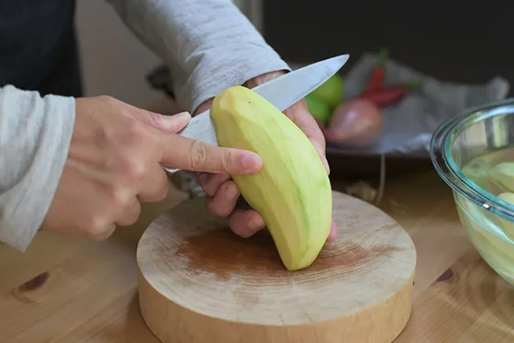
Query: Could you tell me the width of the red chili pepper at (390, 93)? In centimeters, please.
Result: 2.1 centimeters
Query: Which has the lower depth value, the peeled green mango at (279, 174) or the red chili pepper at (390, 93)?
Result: the peeled green mango
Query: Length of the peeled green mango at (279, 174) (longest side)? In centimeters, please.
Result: 15.8 centimeters
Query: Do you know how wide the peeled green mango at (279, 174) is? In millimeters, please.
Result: 72 millimeters
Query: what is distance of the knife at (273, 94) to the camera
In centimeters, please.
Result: 85.4 centimeters
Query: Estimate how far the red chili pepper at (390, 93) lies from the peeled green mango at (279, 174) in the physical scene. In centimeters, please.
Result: 46.3 centimeters
